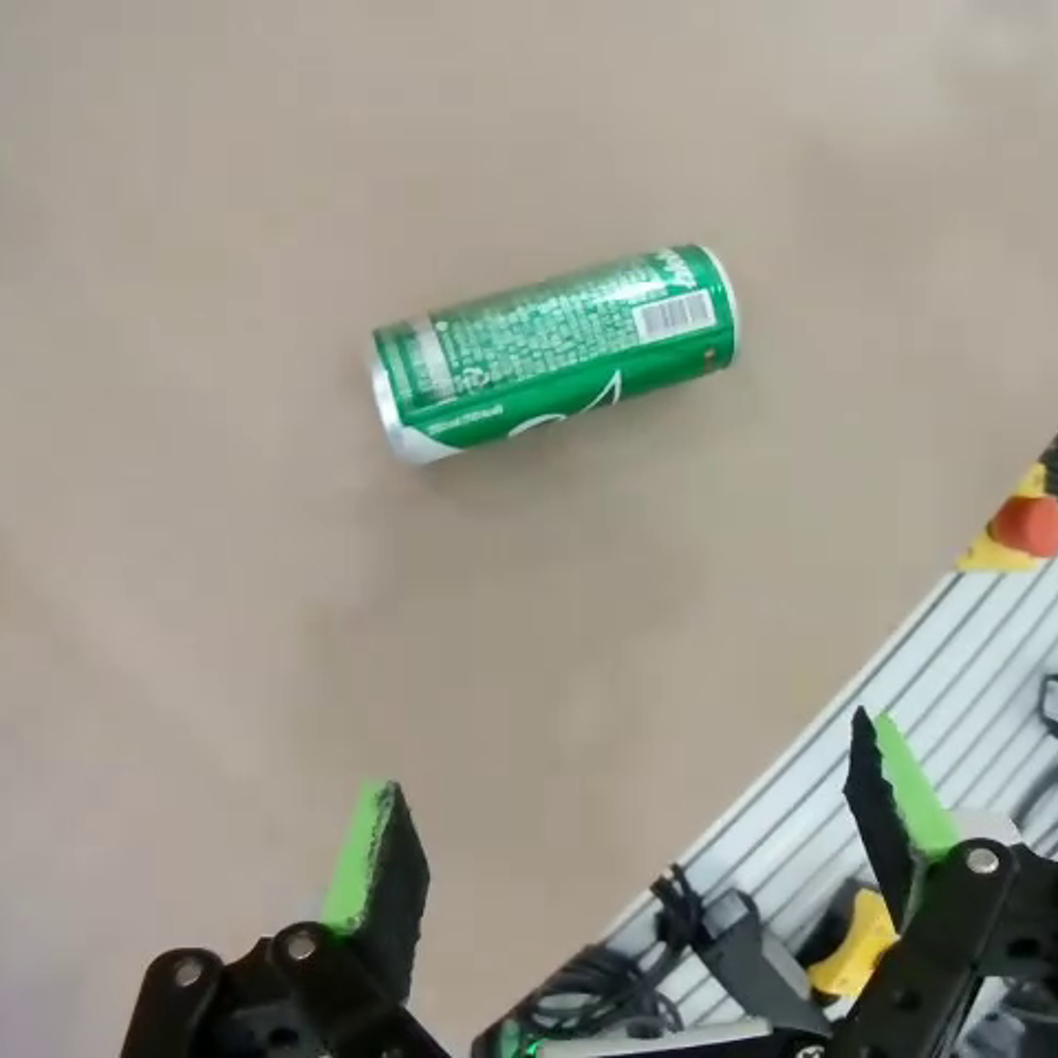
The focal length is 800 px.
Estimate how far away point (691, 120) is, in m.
0.320
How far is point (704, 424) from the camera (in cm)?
33.9
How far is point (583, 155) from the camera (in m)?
0.313
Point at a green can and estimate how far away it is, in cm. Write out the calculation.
Pixel: (488, 369)
Edge pixels: (376, 403), (733, 295)
Apparent size = sqrt((733 - 376)^2 + (403 - 295)^2) = 373 px
Real size: about 13.3 cm
Distance = focal length * real size / apparent size = 800 * 13.3 / 373 = 28.5 cm
